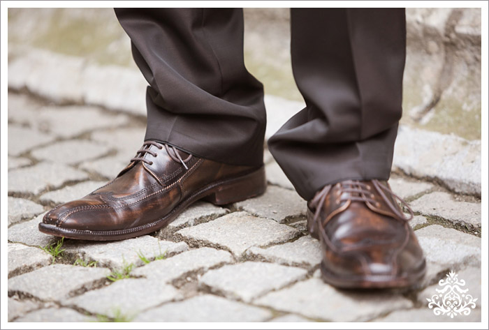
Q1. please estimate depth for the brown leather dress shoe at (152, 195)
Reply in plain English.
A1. Approximately 108.3 centimetres.

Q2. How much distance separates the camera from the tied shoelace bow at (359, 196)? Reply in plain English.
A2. About 97.1 centimetres from the camera.

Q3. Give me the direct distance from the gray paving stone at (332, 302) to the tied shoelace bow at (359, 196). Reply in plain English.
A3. It's about 12.9 centimetres.

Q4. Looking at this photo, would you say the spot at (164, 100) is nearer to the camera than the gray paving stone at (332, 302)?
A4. No.

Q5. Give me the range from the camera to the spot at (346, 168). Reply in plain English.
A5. Its depth is about 98.5 centimetres.

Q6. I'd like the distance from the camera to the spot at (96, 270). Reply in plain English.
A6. It's roughly 98.8 centimetres from the lens.

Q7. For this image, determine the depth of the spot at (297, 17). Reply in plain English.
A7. That's 98.0 centimetres.

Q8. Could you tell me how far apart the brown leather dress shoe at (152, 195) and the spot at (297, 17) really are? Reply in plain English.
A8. They're about 28.3 centimetres apart.

